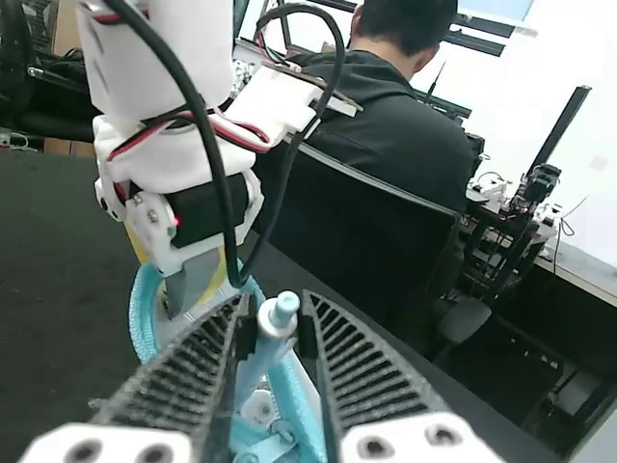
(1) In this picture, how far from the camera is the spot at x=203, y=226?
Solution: 159 mm
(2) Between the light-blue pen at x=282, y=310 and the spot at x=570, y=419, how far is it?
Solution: 1917 mm
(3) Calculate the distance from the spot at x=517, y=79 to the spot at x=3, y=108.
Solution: 2083 mm
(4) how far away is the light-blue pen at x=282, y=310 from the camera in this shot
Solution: 122 mm
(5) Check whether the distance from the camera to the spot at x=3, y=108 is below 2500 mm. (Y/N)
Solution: Y
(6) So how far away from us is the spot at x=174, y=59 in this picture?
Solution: 100 mm
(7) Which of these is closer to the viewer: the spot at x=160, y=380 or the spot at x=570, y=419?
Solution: the spot at x=160, y=380
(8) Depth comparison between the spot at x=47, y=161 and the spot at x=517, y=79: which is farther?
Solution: the spot at x=517, y=79
